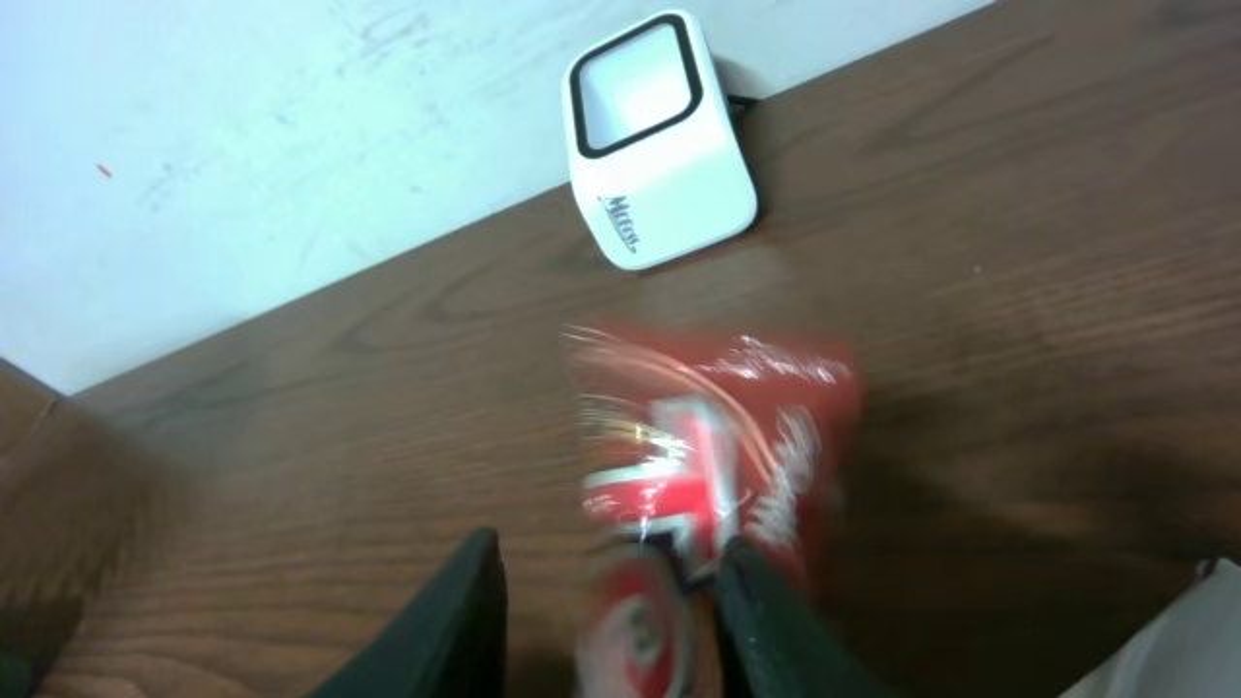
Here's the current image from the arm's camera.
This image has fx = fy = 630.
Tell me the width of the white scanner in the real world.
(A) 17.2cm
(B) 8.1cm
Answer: (B)
